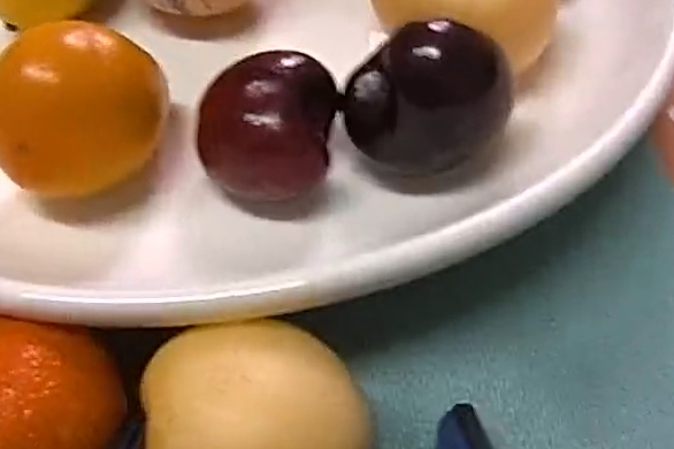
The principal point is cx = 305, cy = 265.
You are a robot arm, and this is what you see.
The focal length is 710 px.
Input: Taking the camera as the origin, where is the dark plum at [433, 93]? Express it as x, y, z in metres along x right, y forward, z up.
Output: [0.025, 0.128, 0.028]
